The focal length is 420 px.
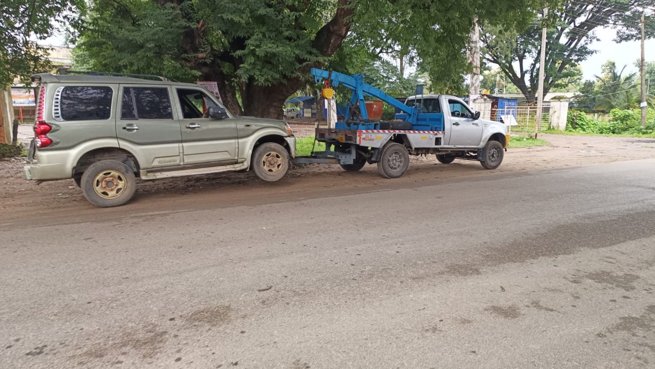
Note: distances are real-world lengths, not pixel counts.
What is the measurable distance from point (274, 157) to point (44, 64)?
5.83 meters

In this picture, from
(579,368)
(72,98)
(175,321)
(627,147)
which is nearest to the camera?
(579,368)

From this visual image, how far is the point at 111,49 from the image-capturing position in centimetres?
949

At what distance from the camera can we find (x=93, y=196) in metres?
6.99

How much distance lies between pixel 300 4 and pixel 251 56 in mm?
1931

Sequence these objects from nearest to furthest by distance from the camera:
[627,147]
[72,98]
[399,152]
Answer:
[72,98]
[399,152]
[627,147]

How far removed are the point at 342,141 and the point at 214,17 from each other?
12.7ft

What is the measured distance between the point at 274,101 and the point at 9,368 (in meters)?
9.24

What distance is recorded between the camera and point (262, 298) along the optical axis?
3703 millimetres

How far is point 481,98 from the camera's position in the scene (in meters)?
28.1

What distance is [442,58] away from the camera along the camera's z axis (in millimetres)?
10188

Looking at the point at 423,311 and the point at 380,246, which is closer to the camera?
the point at 423,311

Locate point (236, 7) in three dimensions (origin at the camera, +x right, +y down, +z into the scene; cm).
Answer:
(-181, -350, 841)

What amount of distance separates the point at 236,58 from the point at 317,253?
692cm

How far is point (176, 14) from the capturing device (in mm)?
9281

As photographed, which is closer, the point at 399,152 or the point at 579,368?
the point at 579,368

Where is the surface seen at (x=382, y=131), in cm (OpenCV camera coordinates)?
(130, -124, 1001)

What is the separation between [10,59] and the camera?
9.12 m

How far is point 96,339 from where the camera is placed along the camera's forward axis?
10.0 ft

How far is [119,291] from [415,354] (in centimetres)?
264

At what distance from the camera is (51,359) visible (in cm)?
280

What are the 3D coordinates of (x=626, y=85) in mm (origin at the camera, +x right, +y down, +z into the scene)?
(29413, -9760, 41750)

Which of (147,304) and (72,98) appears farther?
(72,98)
